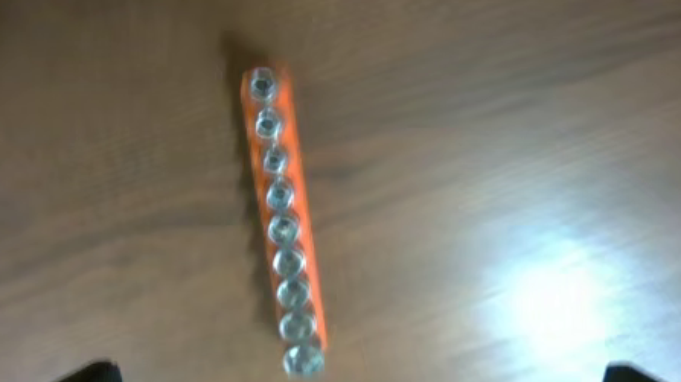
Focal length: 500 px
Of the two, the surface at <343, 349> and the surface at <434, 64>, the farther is the surface at <343, 349>.
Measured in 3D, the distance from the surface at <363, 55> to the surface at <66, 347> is 17.3 cm.
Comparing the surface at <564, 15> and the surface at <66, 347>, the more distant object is the surface at <66, 347>.
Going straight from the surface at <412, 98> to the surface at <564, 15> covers 6.4 cm.
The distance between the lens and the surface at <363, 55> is 18.2 cm.
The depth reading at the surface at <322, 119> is 18.8 cm.
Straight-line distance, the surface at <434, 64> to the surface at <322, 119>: 4.7 cm.
